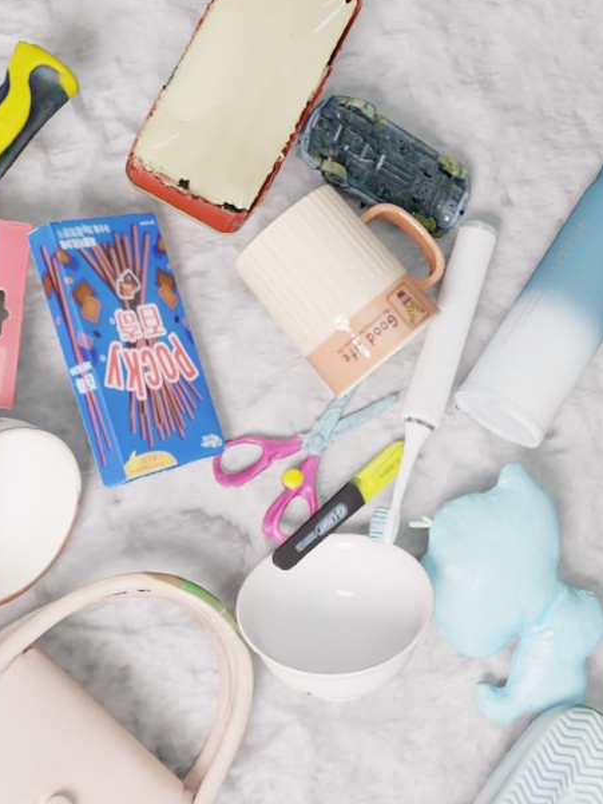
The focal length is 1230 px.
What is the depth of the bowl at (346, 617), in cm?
74.7
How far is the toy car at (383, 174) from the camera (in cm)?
79.4
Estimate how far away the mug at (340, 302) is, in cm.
76.0
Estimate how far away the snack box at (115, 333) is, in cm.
73.7
